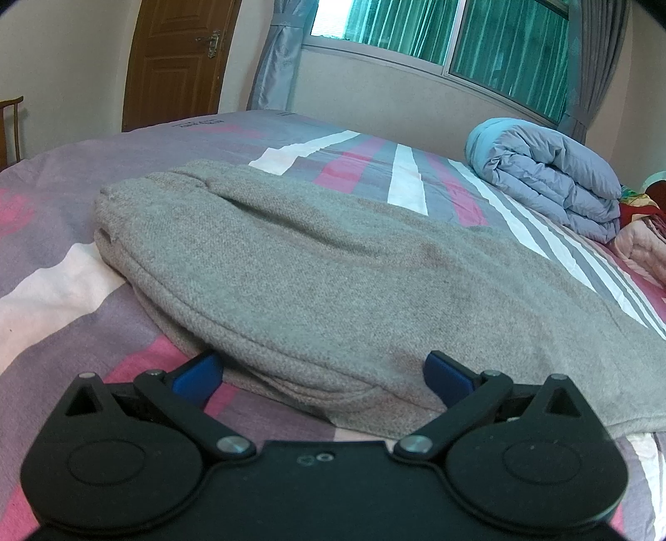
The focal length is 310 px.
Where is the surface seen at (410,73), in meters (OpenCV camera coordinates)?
(0.426, -1.079, 1.300)

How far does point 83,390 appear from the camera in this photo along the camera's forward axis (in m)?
0.07

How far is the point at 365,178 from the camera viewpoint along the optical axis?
1.439 feet

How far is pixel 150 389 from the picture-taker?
77mm

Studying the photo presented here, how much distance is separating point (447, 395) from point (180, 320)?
119 millimetres

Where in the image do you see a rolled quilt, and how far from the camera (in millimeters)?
(554, 179), 686 millimeters

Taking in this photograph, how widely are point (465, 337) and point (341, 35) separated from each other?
5.835 feet

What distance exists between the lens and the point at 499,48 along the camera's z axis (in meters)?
1.15

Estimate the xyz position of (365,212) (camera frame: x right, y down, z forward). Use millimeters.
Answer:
(31, -57, 257)

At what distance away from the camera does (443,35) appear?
1.19 m

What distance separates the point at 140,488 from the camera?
0.04 m

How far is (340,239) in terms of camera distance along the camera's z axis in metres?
0.21

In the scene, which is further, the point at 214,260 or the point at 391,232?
the point at 391,232

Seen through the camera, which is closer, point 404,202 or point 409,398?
point 409,398

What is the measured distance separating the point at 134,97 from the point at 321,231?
2.11 metres

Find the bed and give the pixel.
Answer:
[50, 291]

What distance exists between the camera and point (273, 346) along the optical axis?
4.90 inches

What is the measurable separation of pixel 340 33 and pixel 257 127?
3.921ft

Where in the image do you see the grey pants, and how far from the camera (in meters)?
(333,283), 0.178 meters

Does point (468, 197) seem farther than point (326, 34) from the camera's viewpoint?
No
